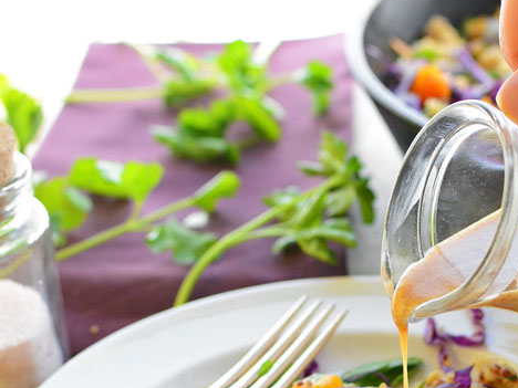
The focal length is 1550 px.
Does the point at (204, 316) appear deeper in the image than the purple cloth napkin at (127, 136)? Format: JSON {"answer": false}
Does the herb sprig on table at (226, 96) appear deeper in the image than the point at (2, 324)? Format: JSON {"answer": true}
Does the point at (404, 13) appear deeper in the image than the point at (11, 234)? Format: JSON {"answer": true}
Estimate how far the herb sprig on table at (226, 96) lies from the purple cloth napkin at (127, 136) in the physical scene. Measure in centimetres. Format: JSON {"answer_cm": 8.8}
